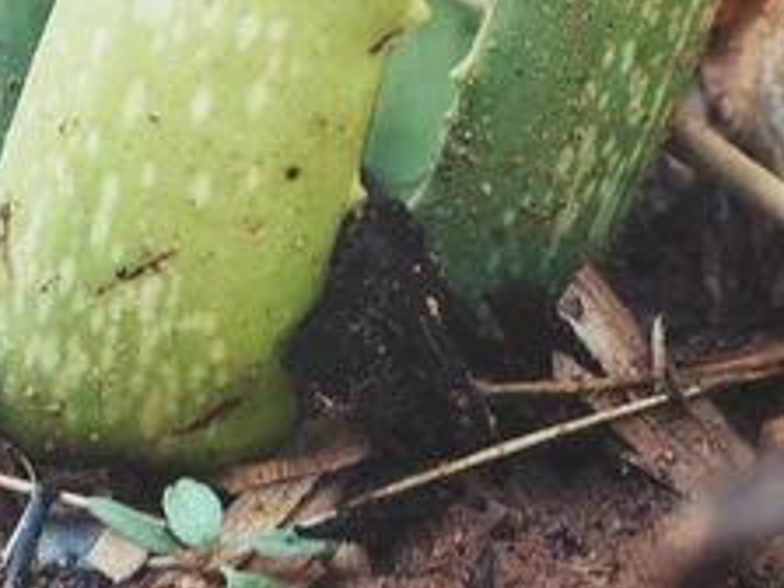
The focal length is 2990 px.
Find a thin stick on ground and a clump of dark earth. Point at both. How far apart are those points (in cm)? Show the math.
Thin stick on ground: at (502, 453), depth: about 48.7 cm
Clump of dark earth: at (390, 341), depth: about 47.7 cm
Gap in the image plane: about 2.7 cm
Depth gap = 48.7 - 47.7 = 1.0 cm
Total distance = sqrt(gap in the image plane^2 + depth gap^2) = sqrt(2.7^2 + 1.0^2) = 2.9 cm
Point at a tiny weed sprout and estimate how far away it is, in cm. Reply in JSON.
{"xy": [215, 554], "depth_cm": 46.7}
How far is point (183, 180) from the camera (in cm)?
45.2
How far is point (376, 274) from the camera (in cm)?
47.9
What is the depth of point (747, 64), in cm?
54.7
